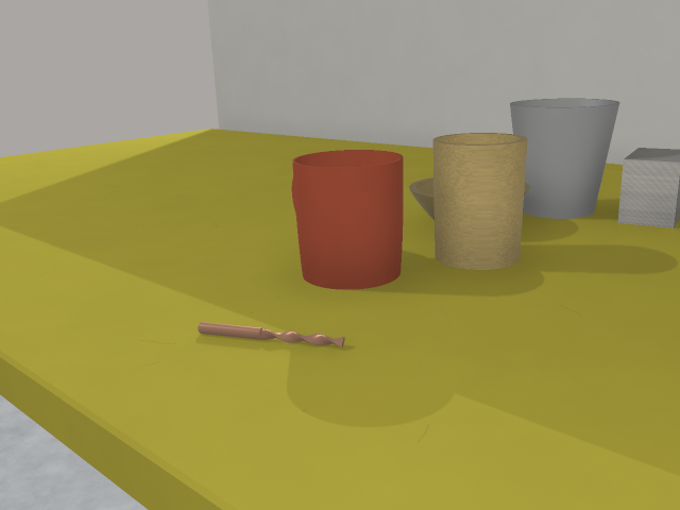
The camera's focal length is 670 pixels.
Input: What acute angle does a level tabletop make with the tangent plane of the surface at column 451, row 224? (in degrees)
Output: 89
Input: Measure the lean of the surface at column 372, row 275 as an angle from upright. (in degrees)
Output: 4
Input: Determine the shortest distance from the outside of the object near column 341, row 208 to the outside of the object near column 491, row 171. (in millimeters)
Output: 26
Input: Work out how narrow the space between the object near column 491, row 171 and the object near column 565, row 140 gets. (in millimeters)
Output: 84
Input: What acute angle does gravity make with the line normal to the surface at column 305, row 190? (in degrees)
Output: 89
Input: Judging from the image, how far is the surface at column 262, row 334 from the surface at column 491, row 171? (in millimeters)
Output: 182
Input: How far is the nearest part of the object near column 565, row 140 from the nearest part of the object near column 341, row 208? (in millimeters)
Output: 160
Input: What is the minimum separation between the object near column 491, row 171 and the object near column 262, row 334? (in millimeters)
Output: 139
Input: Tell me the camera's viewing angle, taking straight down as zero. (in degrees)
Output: 73
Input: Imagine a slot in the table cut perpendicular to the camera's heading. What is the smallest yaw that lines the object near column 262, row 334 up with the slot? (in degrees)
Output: 18
